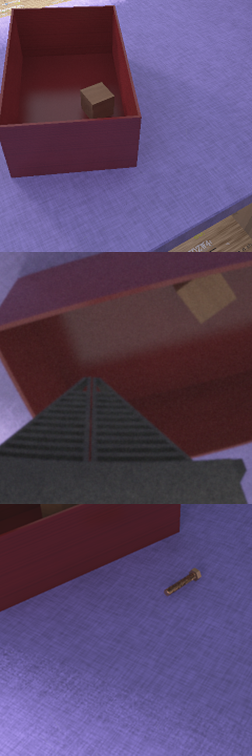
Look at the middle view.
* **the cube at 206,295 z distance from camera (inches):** 8.9
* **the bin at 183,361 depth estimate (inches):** 11.9
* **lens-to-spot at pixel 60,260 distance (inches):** 9.4
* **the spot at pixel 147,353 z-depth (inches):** 11.6
